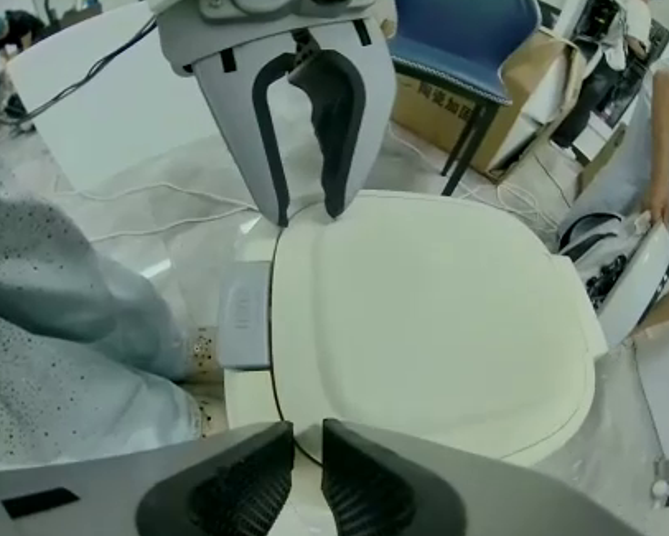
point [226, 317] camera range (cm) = 13
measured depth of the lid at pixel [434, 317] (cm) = 15
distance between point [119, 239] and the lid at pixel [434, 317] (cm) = 90
